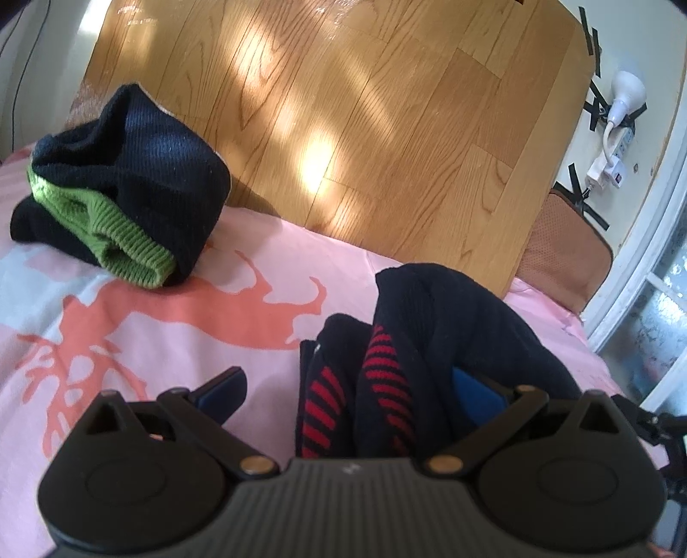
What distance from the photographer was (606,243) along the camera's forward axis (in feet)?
1.814

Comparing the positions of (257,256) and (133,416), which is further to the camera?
(257,256)

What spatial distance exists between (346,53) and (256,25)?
0.407 ft

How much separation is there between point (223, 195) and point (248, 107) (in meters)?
0.165

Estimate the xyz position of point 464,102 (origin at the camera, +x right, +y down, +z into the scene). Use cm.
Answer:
(16.1, -27.0, 37.8)

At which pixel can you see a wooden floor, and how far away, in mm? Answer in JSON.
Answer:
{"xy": [364, 128], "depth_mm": 386}

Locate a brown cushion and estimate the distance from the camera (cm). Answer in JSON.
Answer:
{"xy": [566, 253], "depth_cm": 54.1}

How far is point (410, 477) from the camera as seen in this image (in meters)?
0.055

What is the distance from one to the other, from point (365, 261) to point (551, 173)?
1.209 feet

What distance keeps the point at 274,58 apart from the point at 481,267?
17.86 inches

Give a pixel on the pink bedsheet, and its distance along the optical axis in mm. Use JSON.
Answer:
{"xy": [266, 325], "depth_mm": 213}

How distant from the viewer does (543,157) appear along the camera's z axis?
0.432 meters

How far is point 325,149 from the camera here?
15.55 inches

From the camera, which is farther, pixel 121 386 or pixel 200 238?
pixel 200 238

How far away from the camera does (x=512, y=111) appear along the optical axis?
38.8 centimetres

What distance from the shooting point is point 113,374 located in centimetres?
12.1

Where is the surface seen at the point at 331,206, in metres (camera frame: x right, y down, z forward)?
(-0.027, -0.119, 0.436)

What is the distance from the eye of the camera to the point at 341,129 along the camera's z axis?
15.11 inches

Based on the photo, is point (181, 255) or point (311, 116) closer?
point (181, 255)

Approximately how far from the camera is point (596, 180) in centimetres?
44.5
